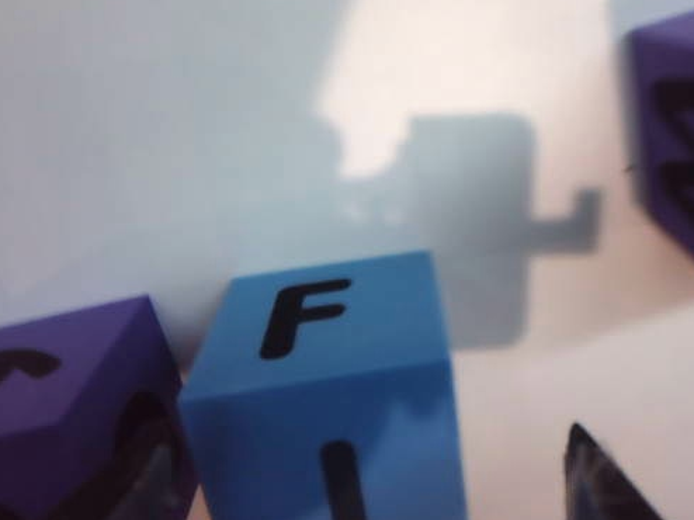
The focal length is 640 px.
[request] How far apart sideways are the gripper tips and the blue block, and in what direction? Tell me briefly.
[reply] Something like 1.1 centimeters to the left.
[request] The blue block — depth? Tell me briefly.
[reply] 11.7 centimeters or so.
